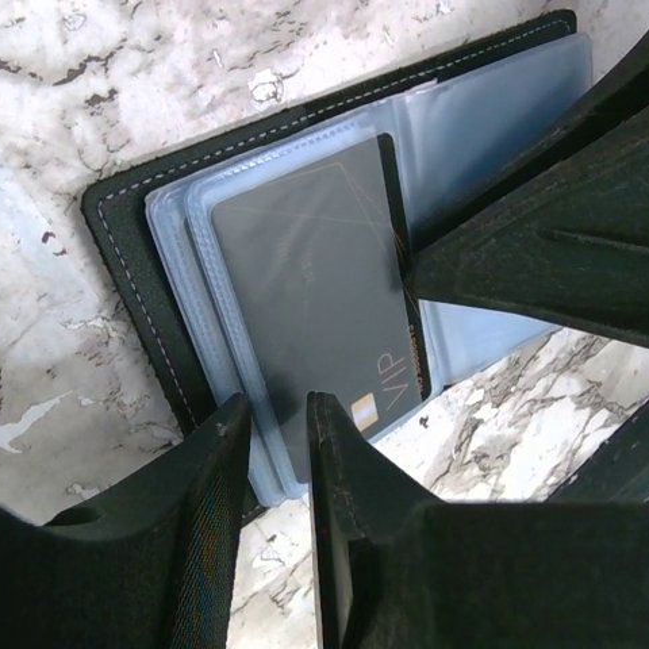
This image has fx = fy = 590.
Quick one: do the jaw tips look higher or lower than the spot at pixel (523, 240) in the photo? lower
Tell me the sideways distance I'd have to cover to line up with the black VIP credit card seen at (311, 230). right: 9 mm
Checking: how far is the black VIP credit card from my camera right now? 146 mm
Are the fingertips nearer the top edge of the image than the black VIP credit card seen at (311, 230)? no
